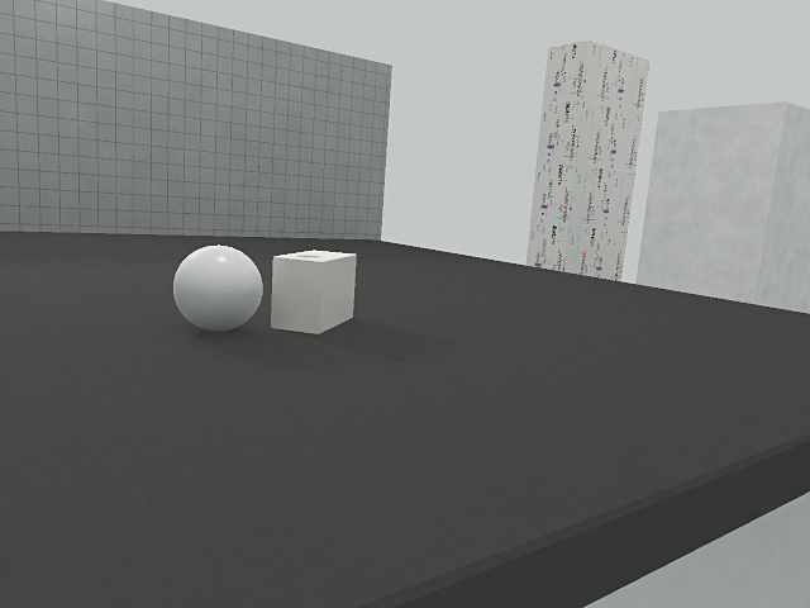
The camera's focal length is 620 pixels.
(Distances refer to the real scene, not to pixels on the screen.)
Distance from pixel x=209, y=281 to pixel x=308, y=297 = 6 centimetres
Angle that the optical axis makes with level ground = 9 deg
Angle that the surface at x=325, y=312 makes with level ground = 90 deg
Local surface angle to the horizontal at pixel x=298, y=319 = 90 deg
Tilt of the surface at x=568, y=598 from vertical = 0 deg
